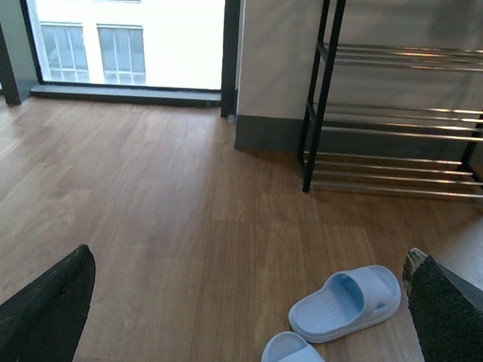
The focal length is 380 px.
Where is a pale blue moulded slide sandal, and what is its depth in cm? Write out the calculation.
Pixel: (356, 299)
Edges: (334, 274), (354, 331)
Apparent span = sqrt((354 - 334)**2 + (331 - 274)**2) = 60 px
Physical span ~ 10.2 cm
Depth = focal length * physical span / apparent span = 380 * 10.2 / 60 = 64.6 cm
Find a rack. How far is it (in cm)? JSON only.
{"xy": [403, 175], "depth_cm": 109.0}
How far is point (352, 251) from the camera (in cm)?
81.5
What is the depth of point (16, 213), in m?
0.917
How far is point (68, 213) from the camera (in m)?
0.917
